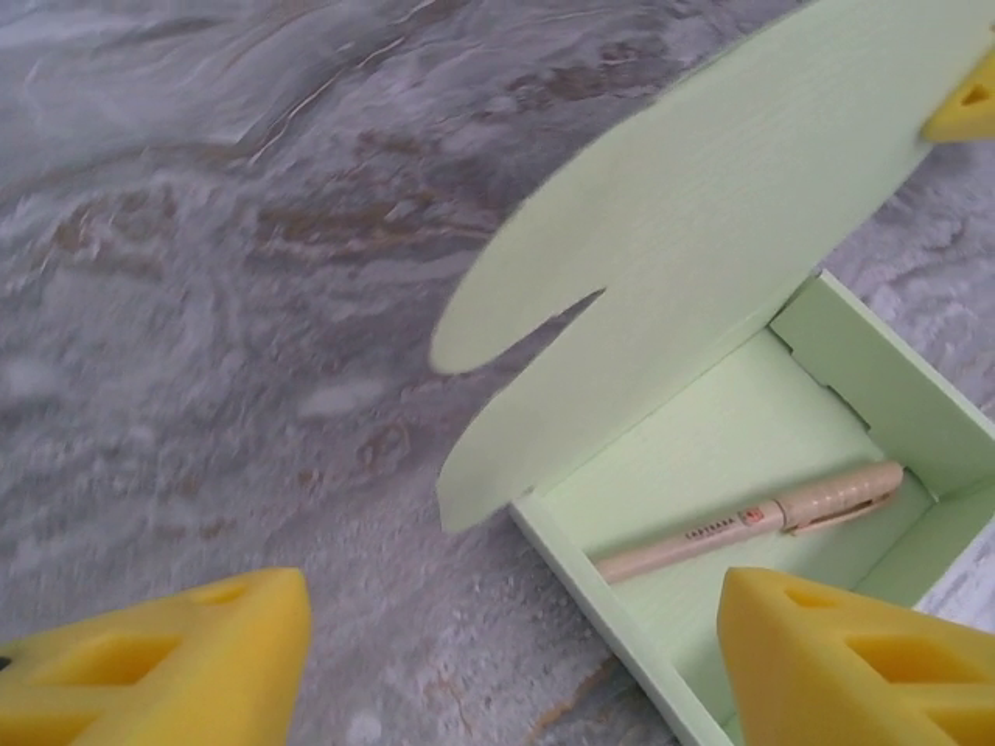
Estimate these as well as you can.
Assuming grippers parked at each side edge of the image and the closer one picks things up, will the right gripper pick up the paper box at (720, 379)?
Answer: Yes
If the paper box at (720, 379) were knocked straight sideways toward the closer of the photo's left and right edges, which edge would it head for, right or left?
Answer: Right
